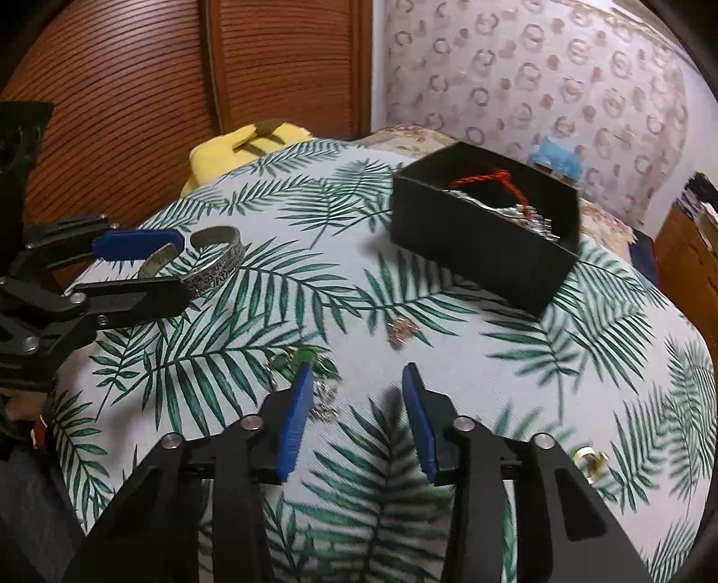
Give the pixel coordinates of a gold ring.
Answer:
[588,460]

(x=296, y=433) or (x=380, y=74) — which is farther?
(x=380, y=74)

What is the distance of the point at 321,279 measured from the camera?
0.184 m

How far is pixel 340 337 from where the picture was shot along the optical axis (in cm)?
15.5

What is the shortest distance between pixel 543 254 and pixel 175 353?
0.751ft

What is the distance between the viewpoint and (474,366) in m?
0.140

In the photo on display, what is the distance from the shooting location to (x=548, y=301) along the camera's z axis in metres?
0.144

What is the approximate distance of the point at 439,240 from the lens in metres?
0.176

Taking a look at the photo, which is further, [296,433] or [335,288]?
[335,288]

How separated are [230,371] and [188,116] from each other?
0.871 m

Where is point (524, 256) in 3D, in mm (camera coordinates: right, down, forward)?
(98, -27, 139)

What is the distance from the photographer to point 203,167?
0.474 m

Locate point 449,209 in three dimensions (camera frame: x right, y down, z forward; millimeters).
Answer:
(56, -57, 155)

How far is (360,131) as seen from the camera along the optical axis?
4.062 ft

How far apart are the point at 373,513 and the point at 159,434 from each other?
120 mm

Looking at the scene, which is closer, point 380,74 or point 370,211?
point 370,211

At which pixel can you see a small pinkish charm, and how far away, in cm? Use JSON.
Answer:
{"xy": [402, 332], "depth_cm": 15.6}

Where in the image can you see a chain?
[310, 359]

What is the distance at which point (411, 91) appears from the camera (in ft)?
5.410
